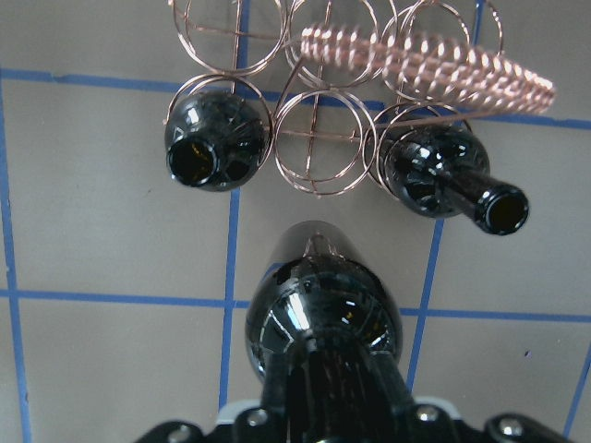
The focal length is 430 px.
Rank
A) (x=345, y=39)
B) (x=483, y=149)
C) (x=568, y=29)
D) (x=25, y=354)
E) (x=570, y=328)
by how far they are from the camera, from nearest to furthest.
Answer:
1. (x=345, y=39)
2. (x=483, y=149)
3. (x=568, y=29)
4. (x=25, y=354)
5. (x=570, y=328)

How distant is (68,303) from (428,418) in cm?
49.0

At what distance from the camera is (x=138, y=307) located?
501 mm

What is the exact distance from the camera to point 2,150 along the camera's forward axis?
1.455ft

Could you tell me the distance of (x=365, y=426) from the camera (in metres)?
0.110

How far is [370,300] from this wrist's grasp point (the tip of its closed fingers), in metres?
0.039

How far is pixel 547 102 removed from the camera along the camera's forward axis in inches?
6.10

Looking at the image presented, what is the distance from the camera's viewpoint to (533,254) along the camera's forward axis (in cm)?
51.9

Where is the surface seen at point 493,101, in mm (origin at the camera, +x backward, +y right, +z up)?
(-148, 67, 41)

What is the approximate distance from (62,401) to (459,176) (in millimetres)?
536

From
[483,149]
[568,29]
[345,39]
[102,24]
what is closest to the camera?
[345,39]

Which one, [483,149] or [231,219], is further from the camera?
[231,219]

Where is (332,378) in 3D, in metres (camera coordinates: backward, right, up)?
(-0.129, 0.010, -0.049)

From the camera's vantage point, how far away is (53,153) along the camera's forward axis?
44.8 cm

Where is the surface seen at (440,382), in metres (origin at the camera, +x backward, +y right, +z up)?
(-0.561, 0.183, -0.216)

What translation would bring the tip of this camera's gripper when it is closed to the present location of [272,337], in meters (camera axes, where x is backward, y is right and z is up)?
(-0.020, -0.023, 0.010)

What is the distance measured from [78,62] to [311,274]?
37.4 cm

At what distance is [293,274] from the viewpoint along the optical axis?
0.195 metres

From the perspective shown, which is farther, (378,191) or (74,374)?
(74,374)

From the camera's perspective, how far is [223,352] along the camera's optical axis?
1.723ft

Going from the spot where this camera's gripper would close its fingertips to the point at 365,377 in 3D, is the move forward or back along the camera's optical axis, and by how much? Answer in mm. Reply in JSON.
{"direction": "back", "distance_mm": 20}

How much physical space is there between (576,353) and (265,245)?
440mm

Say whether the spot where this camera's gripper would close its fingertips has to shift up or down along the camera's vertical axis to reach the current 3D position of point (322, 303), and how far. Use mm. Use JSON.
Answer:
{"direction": "up", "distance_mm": 25}

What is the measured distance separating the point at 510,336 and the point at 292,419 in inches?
20.64

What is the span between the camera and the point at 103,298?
1.626 feet

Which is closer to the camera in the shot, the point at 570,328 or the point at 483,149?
the point at 483,149

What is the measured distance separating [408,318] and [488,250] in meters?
0.127
